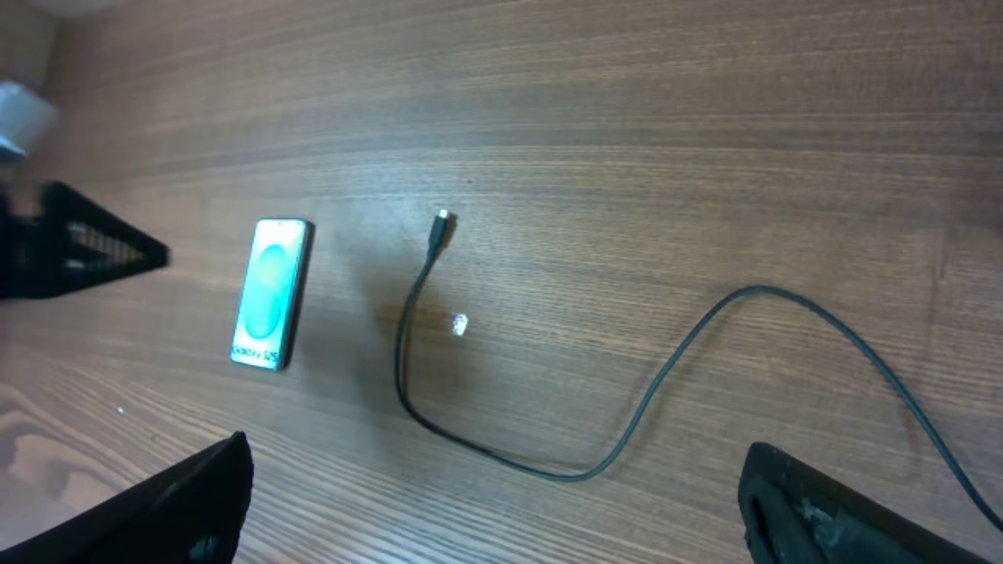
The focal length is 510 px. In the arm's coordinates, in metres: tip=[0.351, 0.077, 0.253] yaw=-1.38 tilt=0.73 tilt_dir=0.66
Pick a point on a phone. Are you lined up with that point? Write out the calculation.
Phone: pixel (271, 293)
Going straight down, the gripper lands at: (649, 413)
Error right in the image ≈ -0.340 m
Error up in the image ≈ 0.103 m
Image right, in the arm's axes = (cos(yaw), sin(yaw)) = (cos(-1.38), sin(-1.38)) = (0.190, -0.982)
Image up, in the arm's axes = (-sin(yaw), cos(yaw)) = (0.982, 0.190)
Move = error right · image right + error up · image up = -0.340 · (0.190, -0.982) + 0.103 · (0.982, 0.190) = (0.037, 0.353) m
Target = tip + move = (0.351, 0.077) + (0.037, 0.353) = (0.388, 0.430) m
Length of the move = √(0.037² + 0.353²) = 0.355 m
Lined up (within 0.02 m)? 0.355 ≥ 0.02, so no
